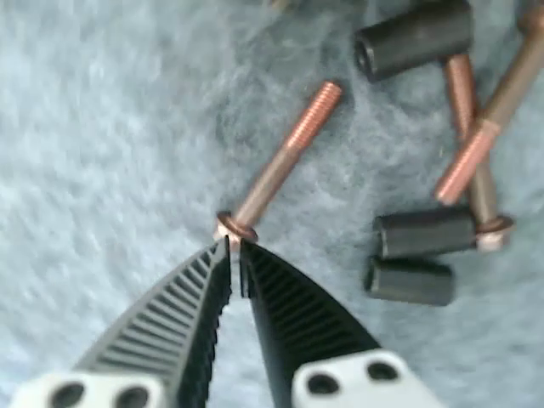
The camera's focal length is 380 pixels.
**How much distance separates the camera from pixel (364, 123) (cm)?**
The camera is 13.9 cm from pixel (364, 123).

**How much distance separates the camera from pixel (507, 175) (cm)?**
The camera is 14.4 cm from pixel (507, 175).

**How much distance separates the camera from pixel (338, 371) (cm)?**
The camera is 7.4 cm from pixel (338, 371).

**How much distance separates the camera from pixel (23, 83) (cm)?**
The camera is 14.3 cm from pixel (23, 83).

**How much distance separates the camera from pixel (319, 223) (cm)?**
The camera is 15.4 cm from pixel (319, 223).

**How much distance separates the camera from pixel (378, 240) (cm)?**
The camera is 15.7 cm from pixel (378, 240).

